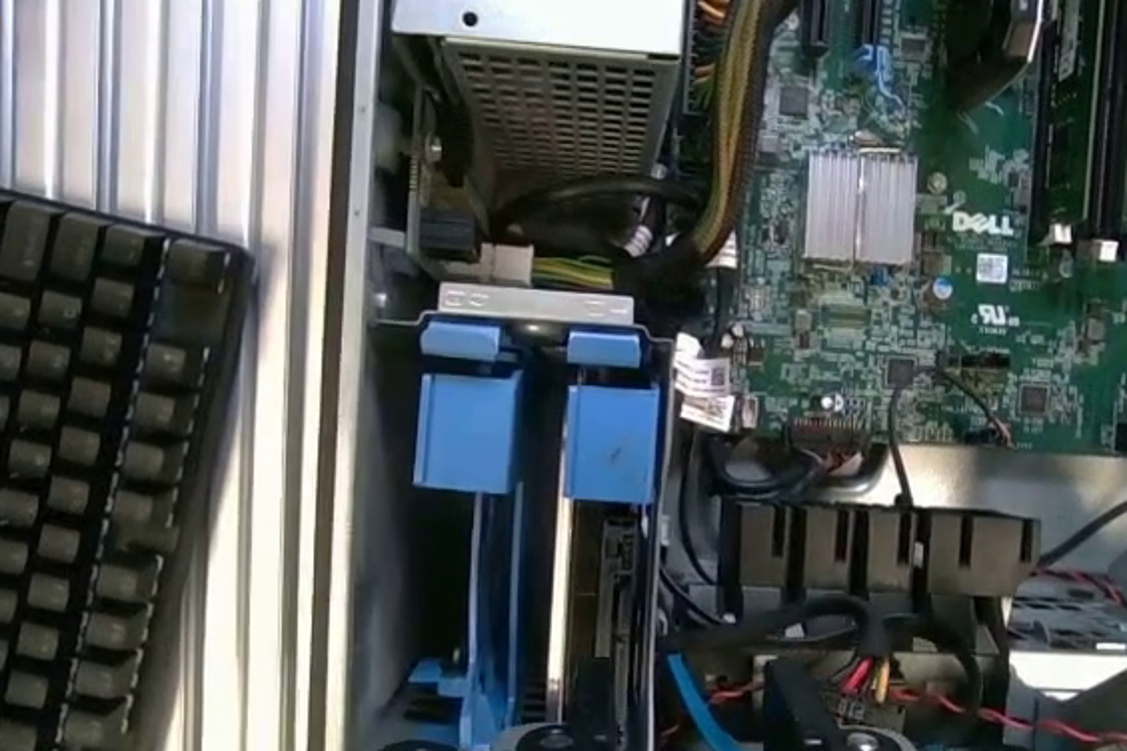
Look at the disk: is the black keyboard near column 94, row 556 to its left or its right in the photo?
left
Quick check: is the bright blue carrier handle narrow enough for fingers that open to 1.3 inches? Write 1 for yes and 0 for no.
1
Across the image, toward the black keyboard near column 94, row 556, which way does the bright blue carrier handle need to go? Left or right?
left
vertically in the picture, does the bright blue carrier handle go down or up to reach the disk?
down
The black keyboard near column 94, row 556 is fixed. To meet it, should the disk go farther from the camera or closer to the camera? Reply with one of those two words.
farther
